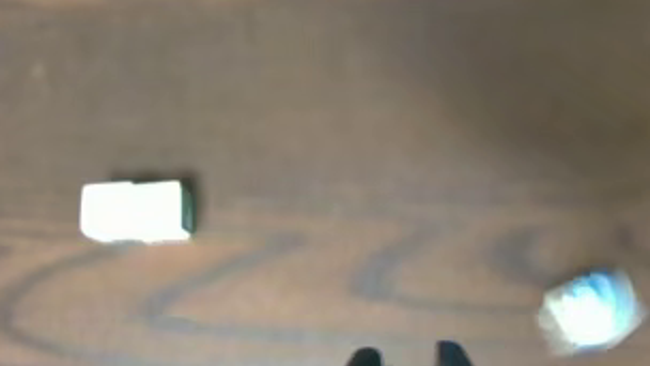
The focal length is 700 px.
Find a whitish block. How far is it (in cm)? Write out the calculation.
Pixel: (133, 212)
Edge pixels: (136, 181), (138, 239)
Apparent size = √((138 - 136)² + (239 - 181)²) = 58 px
Actual size ≈ 3.6 cm
Depth = focal length × actual size / apparent size = 700 × 3.6 / 58 = 43.4 cm
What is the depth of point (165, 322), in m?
0.44
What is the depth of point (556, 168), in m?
0.47
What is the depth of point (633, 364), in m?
0.43
